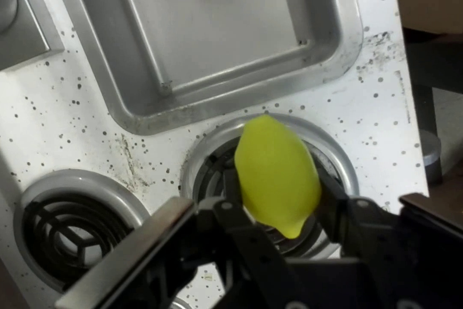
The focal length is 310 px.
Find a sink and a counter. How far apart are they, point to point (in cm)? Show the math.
Sink: at (208, 109), depth: about 23.0 cm
Counter: at (384, 141), depth: about 22.7 cm
Difference across the image: about 12.9 cm
Depth difference = 23.0 - 22.7 = 0.3 cm
Straight-line distance = sqrt(difference across the image^2 + depth difference^2) = sqrt(12.9^2 + 0.3^2) = 12.9 cm
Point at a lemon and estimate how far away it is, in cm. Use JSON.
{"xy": [275, 167], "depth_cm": 13.8}
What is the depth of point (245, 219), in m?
0.114
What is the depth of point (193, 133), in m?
0.242
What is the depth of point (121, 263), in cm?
9.2
